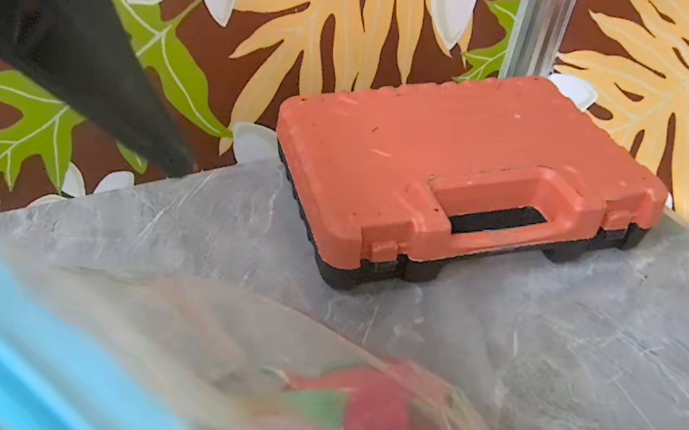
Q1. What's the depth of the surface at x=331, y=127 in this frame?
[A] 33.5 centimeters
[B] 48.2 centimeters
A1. B

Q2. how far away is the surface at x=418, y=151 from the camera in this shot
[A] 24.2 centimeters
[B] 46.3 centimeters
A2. B

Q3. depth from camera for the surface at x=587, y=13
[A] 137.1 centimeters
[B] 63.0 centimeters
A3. B

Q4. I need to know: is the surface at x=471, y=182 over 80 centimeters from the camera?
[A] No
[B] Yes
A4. A

